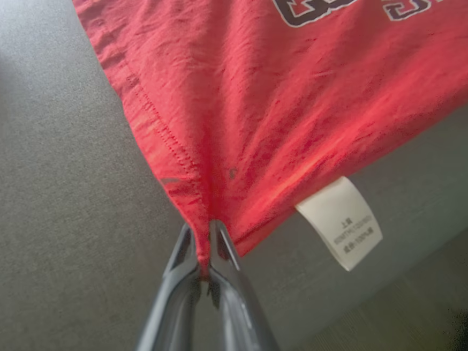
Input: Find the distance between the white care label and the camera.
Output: 10.2 cm.
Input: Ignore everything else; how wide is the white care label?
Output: 3.1 cm.
